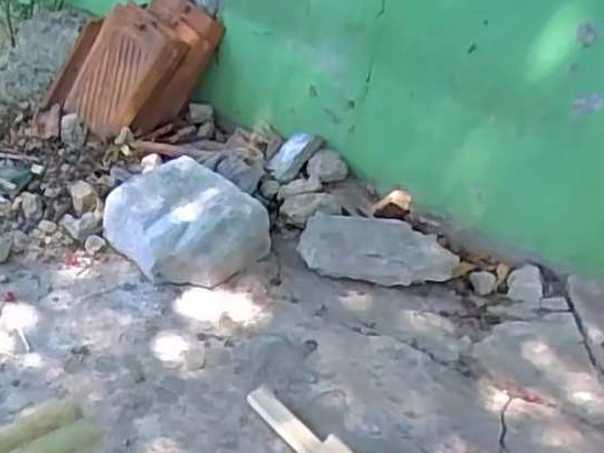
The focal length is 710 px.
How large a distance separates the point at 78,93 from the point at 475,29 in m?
0.822

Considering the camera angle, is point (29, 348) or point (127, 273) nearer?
point (29, 348)

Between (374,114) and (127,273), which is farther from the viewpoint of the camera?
(374,114)

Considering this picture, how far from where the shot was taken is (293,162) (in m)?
1.368

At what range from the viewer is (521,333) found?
1098 mm

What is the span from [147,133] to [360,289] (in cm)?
61.2

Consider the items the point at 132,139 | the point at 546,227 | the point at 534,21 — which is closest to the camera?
the point at 534,21

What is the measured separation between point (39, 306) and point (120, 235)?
0.177 metres

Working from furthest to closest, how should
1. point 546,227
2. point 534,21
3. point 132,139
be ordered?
point 132,139
point 546,227
point 534,21

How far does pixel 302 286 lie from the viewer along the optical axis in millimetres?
1157

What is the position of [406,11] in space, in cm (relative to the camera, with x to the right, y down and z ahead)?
(16.0, -33.9, 116.1)

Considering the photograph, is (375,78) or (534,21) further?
(375,78)

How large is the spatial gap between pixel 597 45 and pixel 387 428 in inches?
22.90

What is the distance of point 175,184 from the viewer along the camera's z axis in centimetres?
120.7

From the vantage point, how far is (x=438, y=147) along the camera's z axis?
124.8 centimetres

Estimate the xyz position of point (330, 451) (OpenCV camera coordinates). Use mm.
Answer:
(30, 262, 846)

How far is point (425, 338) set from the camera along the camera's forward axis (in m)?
1.081

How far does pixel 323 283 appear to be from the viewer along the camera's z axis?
1.165 meters

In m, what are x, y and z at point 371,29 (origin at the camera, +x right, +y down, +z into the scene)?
(0.113, -0.330, 1.222)

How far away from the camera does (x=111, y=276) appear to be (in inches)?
45.38

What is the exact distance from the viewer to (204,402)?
0.930 m

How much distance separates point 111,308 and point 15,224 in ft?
1.006

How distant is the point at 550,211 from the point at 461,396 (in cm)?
35.4
